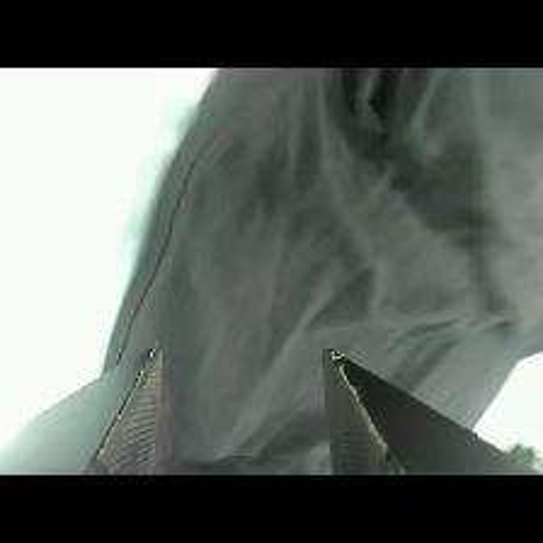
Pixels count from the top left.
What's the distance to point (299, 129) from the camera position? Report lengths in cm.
24
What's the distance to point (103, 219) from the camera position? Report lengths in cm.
20
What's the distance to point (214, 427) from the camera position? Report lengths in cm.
30
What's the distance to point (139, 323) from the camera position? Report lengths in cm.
24
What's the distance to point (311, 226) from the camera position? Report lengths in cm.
28
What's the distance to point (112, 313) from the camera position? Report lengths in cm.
22
